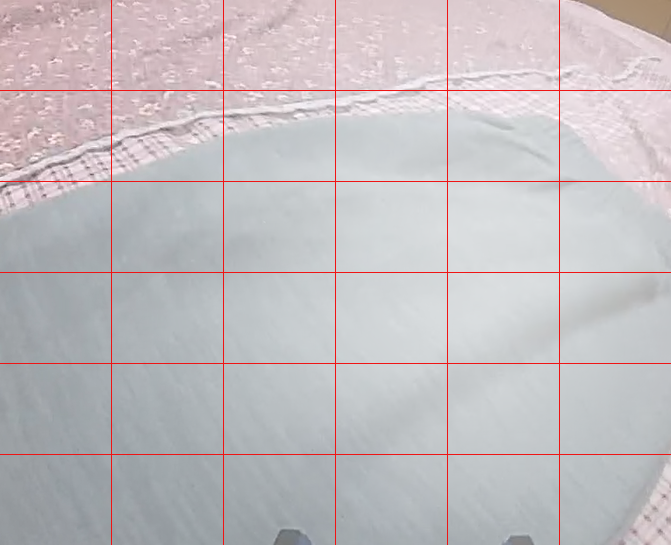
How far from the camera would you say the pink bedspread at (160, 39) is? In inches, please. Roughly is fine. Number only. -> 11
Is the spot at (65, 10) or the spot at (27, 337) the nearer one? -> spot at (27, 337)
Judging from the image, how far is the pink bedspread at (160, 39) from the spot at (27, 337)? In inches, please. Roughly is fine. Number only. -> 9
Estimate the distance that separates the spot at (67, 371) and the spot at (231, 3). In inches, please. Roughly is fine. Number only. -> 13
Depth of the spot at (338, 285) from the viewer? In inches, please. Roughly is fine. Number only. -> 6
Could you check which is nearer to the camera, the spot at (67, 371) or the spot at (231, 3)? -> spot at (67, 371)
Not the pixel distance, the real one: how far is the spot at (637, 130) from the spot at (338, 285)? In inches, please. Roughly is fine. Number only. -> 12
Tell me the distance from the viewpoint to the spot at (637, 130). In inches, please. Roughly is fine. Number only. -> 13
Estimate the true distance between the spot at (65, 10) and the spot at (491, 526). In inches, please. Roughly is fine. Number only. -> 16
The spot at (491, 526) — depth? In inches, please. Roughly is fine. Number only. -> 4
